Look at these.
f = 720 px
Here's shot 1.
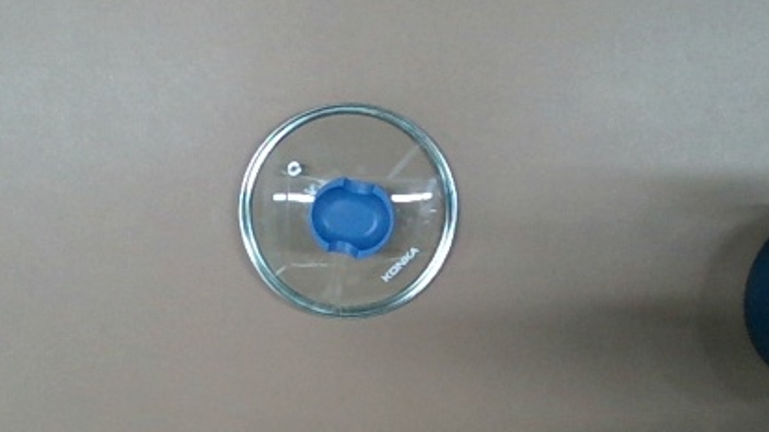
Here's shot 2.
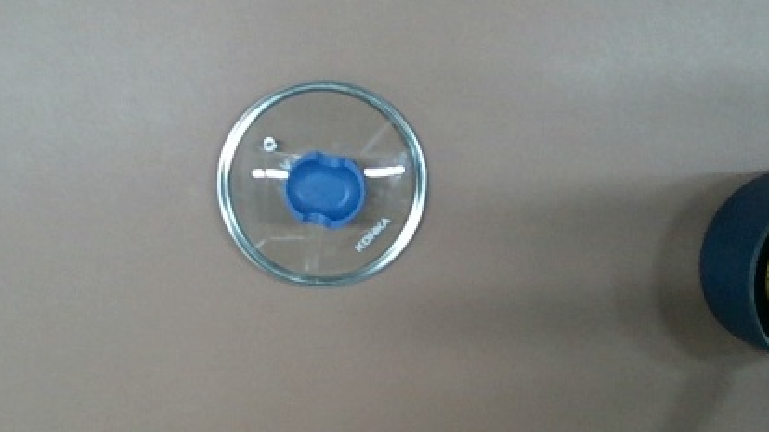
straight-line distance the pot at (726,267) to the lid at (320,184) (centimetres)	33.4
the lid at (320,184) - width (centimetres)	17.3
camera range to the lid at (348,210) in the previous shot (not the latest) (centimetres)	52.2
